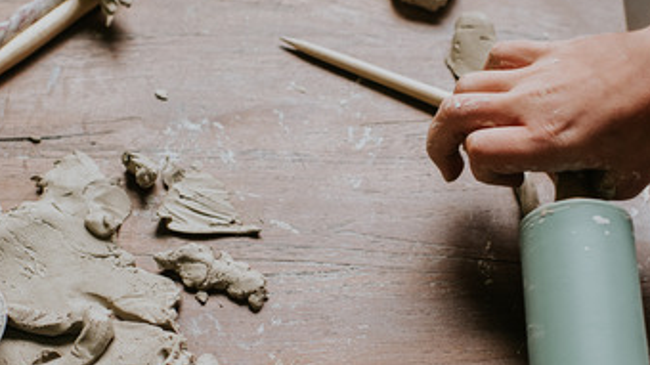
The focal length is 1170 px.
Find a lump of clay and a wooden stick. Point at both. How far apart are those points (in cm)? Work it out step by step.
Lump of clay: pixel (215, 274), depth ~ 53.0 cm
Wooden stick: pixel (371, 73), depth ~ 58.1 cm
Gap across the image ~ 12.4 cm
Depth gap = 58.1 - 53.0 = 5.1 cm
Total distance = sqrt(gap across the image**2 + depth gap**2) = sqrt(12.4**2 + 5.1**2) = 13.4 cm
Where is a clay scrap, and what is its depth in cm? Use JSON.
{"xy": [90, 350], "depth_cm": 50.3}
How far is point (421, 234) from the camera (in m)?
0.549
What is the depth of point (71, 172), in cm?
55.1
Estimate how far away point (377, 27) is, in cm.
60.3
